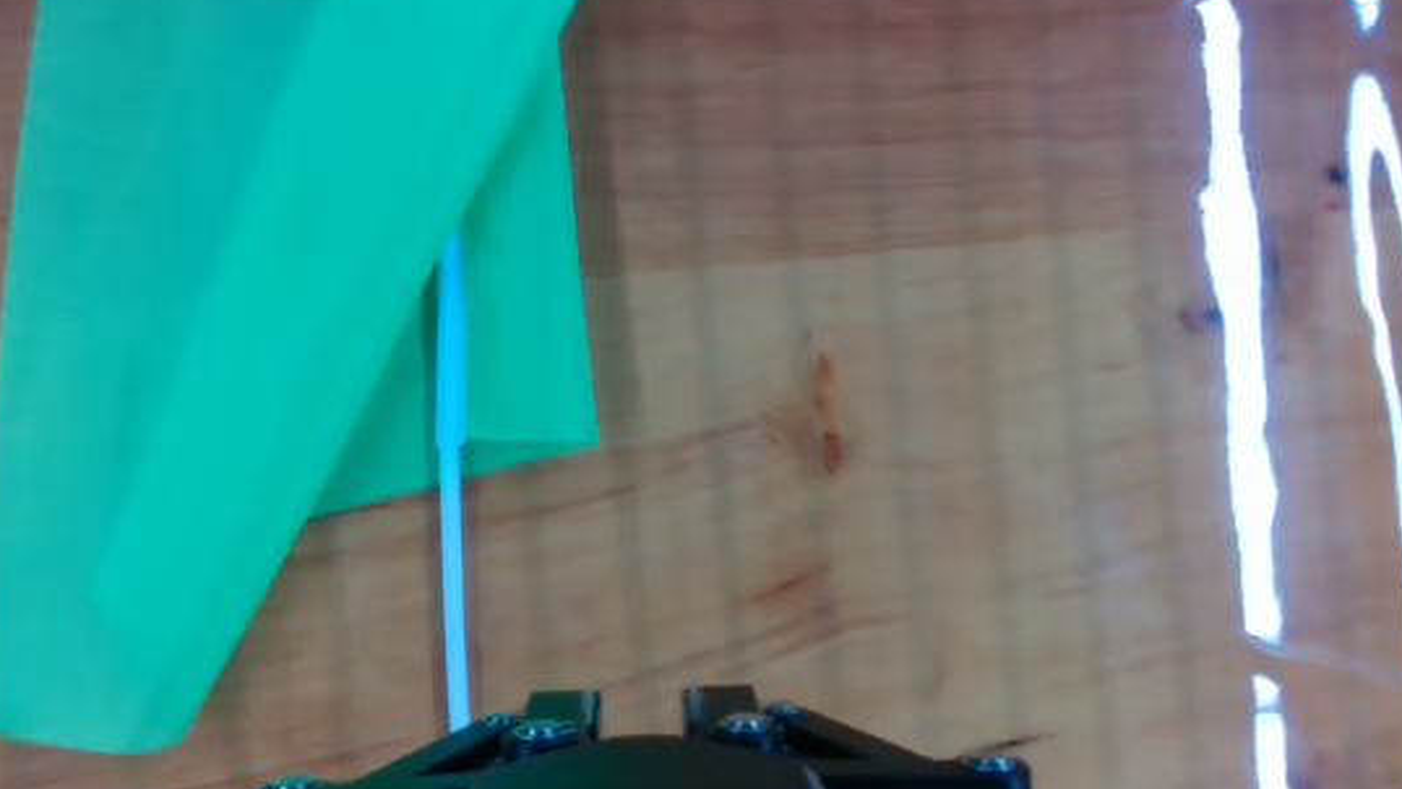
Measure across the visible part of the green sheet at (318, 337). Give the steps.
True size ≈ 22.0 cm
Endpoints: (1, 337), (585, 337)
Size in pixels = 585 - 1 = 584 px
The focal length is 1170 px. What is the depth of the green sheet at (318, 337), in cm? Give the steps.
Distance = focal length × true size / size in pixels = 1170 × 22.0 / 584 = 44.1 cm
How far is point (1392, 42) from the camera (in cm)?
54.3
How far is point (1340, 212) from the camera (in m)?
0.54
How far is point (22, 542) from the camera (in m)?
0.44
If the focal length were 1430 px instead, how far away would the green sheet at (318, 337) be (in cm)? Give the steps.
Distance = focal length × true size / size in pixels = 1430 × 22.0 / 584 = 53.9 cm
